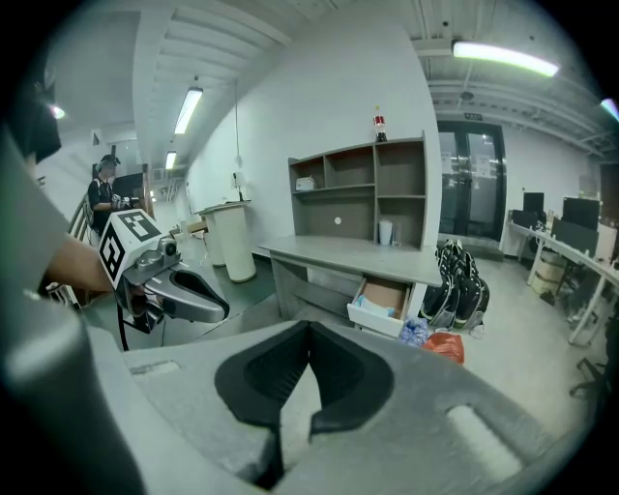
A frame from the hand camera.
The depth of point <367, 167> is 81 centimeters.
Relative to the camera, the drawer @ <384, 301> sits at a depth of 55 centimeters.
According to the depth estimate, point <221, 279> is 145 centimeters from the camera.
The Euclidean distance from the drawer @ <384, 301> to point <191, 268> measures 64 centimeters.
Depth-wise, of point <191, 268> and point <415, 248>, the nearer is point <191, 268>.
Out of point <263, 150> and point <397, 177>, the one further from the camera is point <263, 150>.
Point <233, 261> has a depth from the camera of 131 centimeters.
